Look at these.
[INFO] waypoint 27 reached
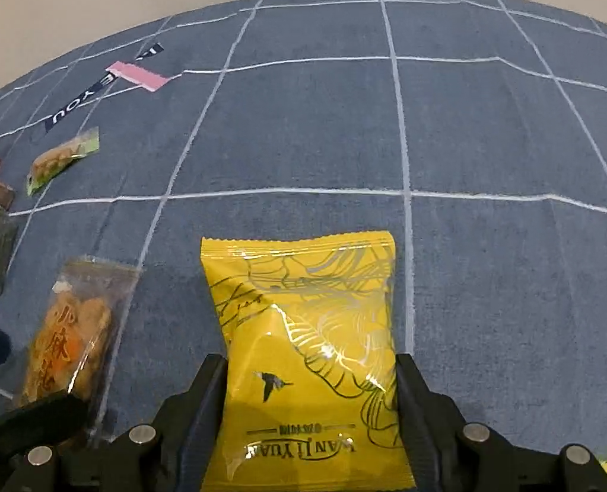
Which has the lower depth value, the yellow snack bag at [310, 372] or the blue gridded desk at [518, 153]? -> yellow snack bag
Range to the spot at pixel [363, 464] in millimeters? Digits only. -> 92
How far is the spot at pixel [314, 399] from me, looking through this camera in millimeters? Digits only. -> 98
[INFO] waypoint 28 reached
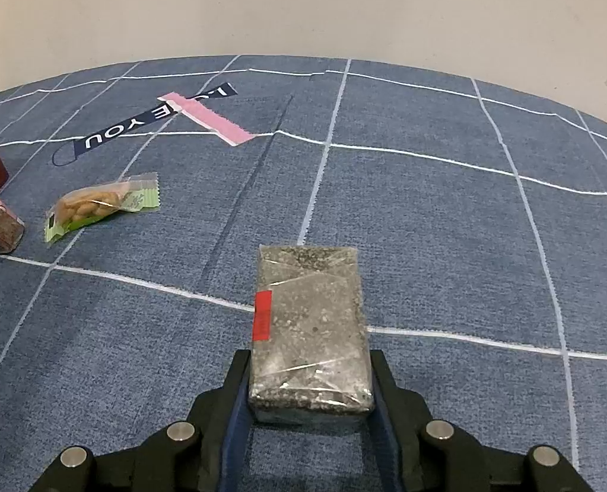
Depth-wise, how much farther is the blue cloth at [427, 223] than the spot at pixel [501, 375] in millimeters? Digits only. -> 57
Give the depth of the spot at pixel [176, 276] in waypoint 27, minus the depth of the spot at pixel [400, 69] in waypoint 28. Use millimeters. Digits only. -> -160
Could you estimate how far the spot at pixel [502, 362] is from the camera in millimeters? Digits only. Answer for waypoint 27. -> 115
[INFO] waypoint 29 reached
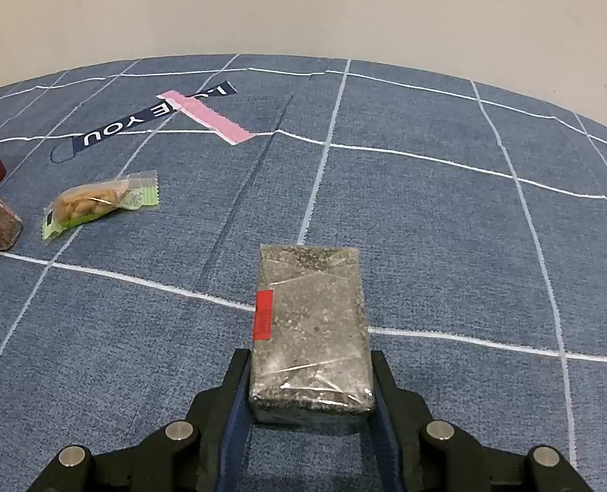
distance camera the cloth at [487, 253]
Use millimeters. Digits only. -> 163
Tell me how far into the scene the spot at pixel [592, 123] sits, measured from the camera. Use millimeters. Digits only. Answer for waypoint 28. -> 280
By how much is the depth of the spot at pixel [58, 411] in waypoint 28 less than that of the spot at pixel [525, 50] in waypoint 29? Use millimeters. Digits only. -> 174
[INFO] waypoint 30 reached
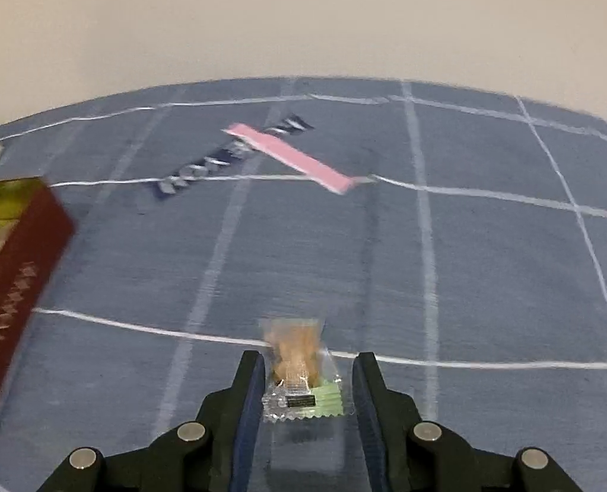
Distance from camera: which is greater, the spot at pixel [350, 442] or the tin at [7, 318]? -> tin at [7, 318]
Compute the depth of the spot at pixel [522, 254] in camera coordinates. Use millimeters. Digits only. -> 194
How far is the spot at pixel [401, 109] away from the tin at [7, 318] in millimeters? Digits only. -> 350
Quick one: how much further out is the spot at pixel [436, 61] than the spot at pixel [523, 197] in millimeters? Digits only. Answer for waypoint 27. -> 69
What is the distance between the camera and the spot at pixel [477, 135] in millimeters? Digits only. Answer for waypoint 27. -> 177
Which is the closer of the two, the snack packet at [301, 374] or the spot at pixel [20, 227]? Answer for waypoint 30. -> snack packet at [301, 374]
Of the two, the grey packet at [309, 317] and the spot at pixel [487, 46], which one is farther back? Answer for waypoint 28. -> spot at pixel [487, 46]
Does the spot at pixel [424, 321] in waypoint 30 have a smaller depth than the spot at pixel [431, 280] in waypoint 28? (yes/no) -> no
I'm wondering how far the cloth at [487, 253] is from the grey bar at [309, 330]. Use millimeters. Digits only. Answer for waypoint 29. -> 107
